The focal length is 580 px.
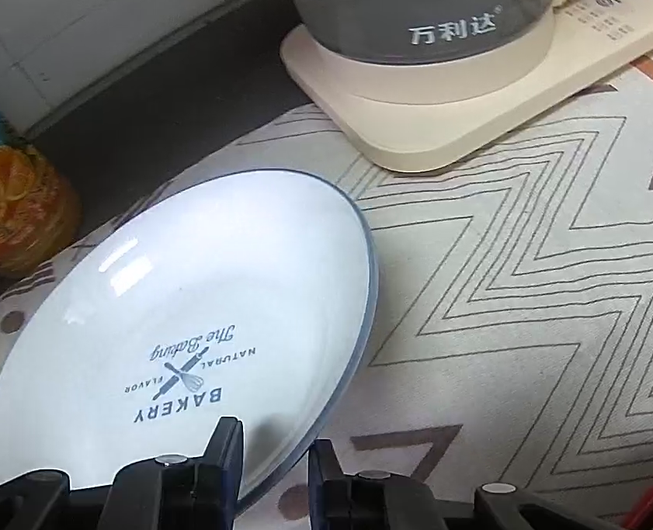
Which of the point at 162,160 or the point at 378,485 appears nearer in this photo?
the point at 378,485

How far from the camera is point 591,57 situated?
0.276 metres

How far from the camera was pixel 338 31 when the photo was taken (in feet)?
0.876

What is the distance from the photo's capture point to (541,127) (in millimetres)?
277

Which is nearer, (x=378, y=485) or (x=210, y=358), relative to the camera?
(x=378, y=485)

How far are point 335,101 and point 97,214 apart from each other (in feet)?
0.536

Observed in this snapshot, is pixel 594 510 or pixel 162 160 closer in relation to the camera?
pixel 594 510

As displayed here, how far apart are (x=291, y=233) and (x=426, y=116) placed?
0.129 m

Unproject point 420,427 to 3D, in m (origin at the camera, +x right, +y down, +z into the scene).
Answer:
(0.036, 0.060, 0.206)

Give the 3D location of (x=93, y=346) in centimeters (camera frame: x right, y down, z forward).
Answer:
(-8.2, 2.8, 19.0)

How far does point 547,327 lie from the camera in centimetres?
21.7

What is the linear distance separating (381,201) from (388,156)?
23 mm

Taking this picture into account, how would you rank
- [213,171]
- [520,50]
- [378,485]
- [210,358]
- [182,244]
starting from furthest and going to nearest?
[213,171], [520,50], [182,244], [210,358], [378,485]

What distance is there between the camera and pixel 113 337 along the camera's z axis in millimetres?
191

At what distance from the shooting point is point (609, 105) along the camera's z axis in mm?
278

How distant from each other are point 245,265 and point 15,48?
0.260 metres

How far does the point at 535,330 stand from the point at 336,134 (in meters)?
0.154

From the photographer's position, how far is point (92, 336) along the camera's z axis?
19.2 centimetres

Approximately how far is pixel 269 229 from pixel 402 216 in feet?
0.295

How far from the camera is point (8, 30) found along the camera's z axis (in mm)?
306

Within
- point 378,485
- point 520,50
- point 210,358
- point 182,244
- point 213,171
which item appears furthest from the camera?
point 213,171

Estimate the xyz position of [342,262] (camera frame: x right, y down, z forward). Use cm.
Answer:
(0.4, -0.1, 16.6)

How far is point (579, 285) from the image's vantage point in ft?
0.735
